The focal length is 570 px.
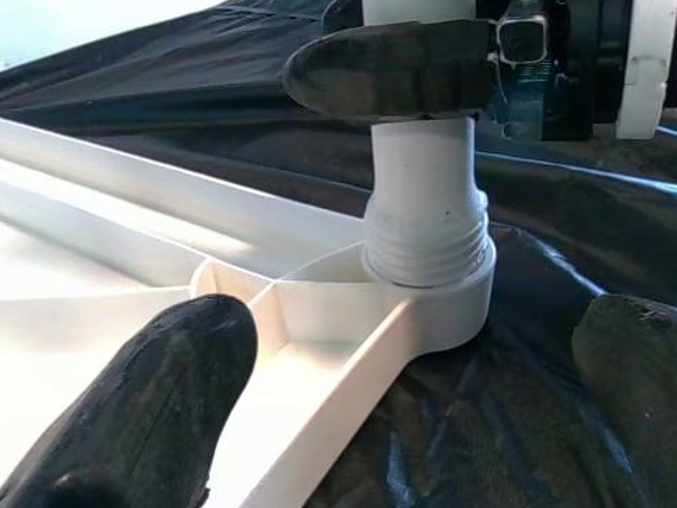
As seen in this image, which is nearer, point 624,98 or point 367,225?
point 624,98

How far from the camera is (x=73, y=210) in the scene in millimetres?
294

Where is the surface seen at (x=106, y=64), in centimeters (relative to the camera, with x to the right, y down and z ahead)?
(-24.6, -20.1, 60.1)

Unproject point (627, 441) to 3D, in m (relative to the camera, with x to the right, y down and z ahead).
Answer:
(0.045, 0.029, 0.084)

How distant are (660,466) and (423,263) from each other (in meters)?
0.14

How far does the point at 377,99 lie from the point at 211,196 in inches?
6.14

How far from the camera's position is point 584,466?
0.17 metres

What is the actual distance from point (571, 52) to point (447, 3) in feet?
0.12

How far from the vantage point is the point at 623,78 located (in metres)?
0.14

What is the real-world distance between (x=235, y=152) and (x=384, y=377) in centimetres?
24.7

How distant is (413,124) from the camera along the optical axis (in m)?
0.18

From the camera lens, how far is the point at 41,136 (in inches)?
14.13

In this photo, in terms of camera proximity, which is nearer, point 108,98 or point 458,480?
point 458,480

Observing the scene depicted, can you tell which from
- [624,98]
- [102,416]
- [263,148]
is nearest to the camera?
[102,416]

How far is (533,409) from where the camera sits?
190mm

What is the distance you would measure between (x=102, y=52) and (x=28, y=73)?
7.9cm

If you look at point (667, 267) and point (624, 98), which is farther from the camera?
point (667, 267)

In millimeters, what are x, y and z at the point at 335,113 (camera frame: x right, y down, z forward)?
(-1, -42, 167)

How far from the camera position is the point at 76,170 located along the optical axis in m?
0.35

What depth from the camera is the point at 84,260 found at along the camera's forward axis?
0.29 meters

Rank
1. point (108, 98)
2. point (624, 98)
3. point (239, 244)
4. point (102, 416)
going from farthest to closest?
point (108, 98)
point (239, 244)
point (624, 98)
point (102, 416)

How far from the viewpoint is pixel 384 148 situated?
0.636 feet

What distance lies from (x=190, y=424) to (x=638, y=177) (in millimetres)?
287
